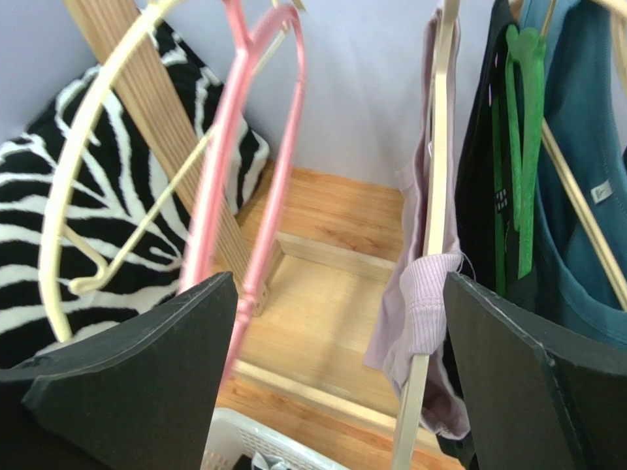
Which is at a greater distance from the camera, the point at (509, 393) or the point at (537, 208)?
the point at (537, 208)
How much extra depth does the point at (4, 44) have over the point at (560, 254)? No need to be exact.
304 millimeters
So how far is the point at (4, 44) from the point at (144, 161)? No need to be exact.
248 millimeters
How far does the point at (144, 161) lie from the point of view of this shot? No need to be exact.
654 millimeters
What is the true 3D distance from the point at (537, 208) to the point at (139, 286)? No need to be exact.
562 millimeters
